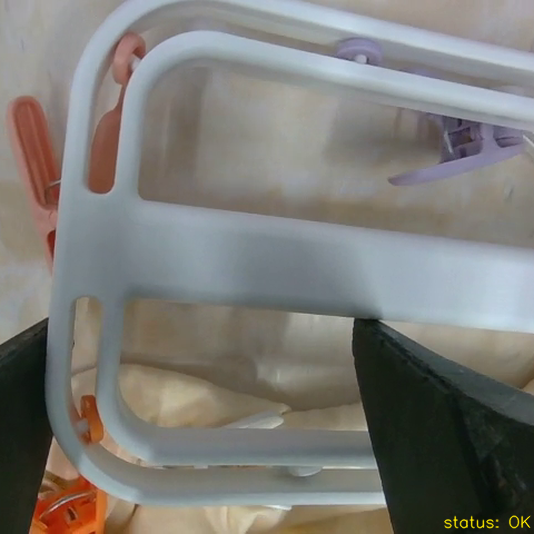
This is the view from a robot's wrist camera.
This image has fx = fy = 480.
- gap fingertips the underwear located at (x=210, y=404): 0.04 m
